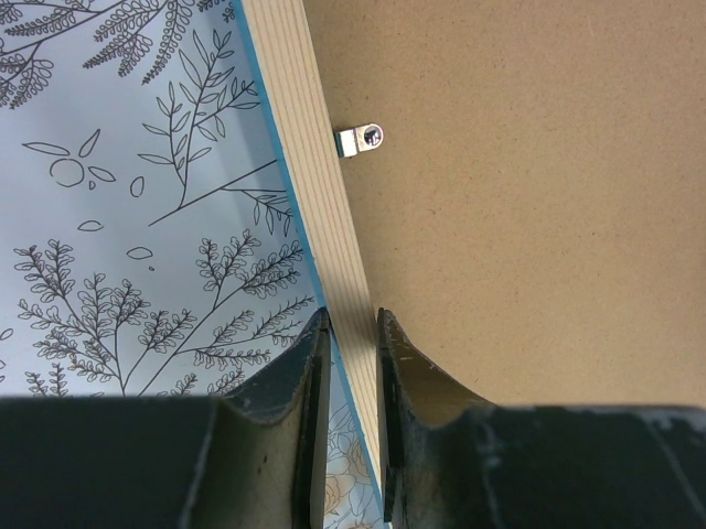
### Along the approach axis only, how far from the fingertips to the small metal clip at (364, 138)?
approx. 3.3 centimeters

